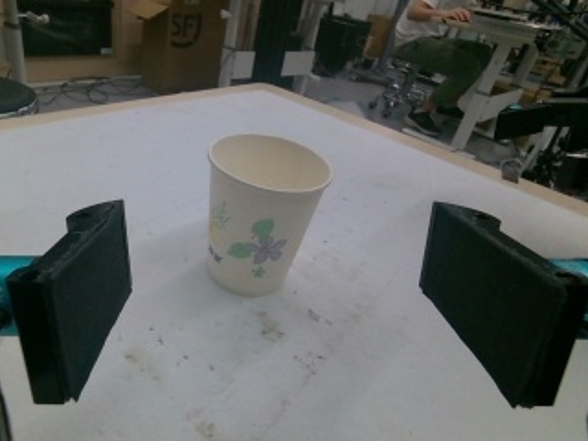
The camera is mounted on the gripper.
Q1. Tell me the actual length of the lone white floral paper cup. I need it in centimeters. No need to be exact. Tell me briefly.
A1. I'd guess 10 cm.

Q2. Depth to the lone white floral paper cup, please. I need it in centimeters. No need to be exact. Tell me briefly.
A2. I'd estimate 21 cm.

Q3. Exceeds 3 cm in width: the lone white floral paper cup? Write 1 for yes and 0 for no.
A3. 1

